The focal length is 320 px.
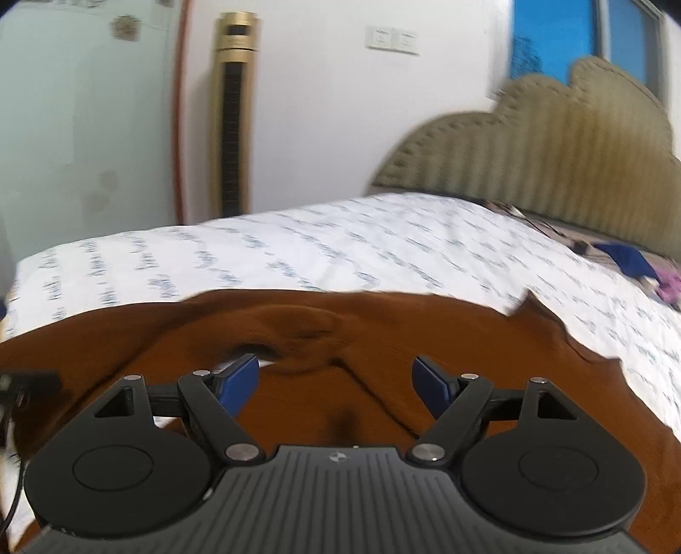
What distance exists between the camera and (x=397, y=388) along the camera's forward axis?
241 mm

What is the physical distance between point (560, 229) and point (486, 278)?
34.14 inches

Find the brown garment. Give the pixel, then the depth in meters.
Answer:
(341, 324), 0.291 meters

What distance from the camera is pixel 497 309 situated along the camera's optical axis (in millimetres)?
367

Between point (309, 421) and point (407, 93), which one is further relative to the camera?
point (407, 93)

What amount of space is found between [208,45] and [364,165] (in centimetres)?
75.2

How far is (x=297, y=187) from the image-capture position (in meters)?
1.11

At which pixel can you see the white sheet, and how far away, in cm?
(341, 243), 45.1 cm

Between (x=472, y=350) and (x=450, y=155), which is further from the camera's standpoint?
(x=450, y=155)

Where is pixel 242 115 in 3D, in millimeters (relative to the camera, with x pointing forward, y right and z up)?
(790, -266, 486)

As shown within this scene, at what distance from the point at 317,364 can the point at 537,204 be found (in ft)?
3.84

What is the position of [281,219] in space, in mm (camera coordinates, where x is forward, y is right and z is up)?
(554, -97, 118)

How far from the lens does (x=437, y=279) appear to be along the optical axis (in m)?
0.41

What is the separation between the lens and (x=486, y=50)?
0.81 metres

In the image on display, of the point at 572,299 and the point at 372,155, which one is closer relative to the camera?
the point at 572,299

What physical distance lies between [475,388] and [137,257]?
1.360ft

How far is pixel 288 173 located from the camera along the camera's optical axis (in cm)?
108.9

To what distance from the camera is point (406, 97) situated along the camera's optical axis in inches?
36.76

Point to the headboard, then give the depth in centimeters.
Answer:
(553, 141), 89.1 centimeters

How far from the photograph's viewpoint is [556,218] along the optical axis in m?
1.05
